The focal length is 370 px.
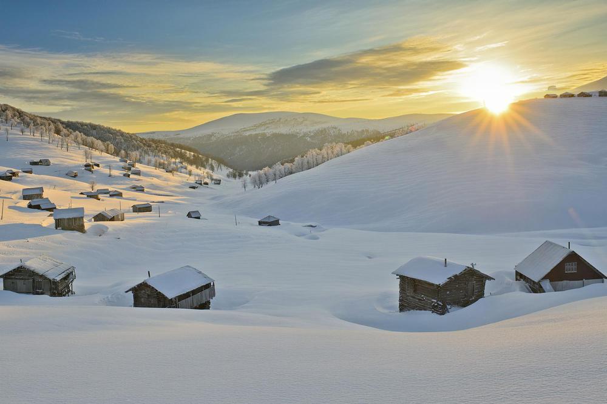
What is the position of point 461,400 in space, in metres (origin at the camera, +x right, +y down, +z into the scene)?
(2.66, 3.33, 6.26)

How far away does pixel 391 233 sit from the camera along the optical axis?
62.0 metres

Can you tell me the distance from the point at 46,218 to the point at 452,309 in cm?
6183

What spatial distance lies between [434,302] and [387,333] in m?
12.9

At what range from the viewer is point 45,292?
2992 cm

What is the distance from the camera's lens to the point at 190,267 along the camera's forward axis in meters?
29.1

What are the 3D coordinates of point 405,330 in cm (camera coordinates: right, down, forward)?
(645, 814, 2362)

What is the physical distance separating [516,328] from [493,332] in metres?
0.85

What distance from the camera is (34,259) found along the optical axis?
31.3m

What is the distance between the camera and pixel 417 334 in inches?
555

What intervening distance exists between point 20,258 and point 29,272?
11.2 metres

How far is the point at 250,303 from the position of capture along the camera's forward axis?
28781mm

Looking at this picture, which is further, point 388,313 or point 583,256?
point 583,256

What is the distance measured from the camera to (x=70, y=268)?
3266 cm

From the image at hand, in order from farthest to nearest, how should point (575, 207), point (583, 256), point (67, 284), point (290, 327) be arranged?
point (575, 207)
point (583, 256)
point (67, 284)
point (290, 327)

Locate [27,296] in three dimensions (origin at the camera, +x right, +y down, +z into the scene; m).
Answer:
(-20.92, 7.14, 28.19)

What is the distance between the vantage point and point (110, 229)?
55.4 meters

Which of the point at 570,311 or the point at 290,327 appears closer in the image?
the point at 570,311

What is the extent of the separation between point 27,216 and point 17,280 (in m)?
42.3

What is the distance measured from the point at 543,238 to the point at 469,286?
33753 mm

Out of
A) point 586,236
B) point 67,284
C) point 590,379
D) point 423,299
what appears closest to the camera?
point 590,379

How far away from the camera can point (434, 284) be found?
85.0ft

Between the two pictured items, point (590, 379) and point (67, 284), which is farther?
point (67, 284)
